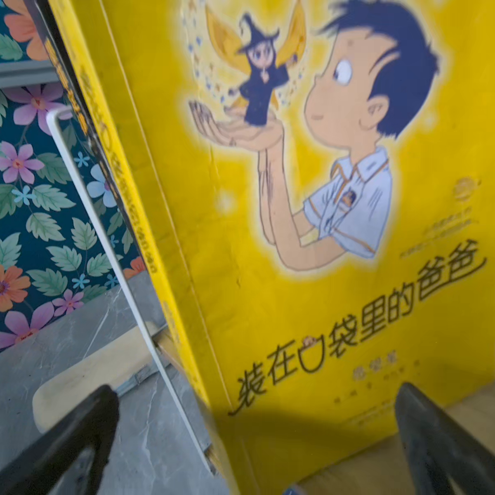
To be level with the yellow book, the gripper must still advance 0.038 m.
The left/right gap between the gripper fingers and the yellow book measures 0.017 m to the right.
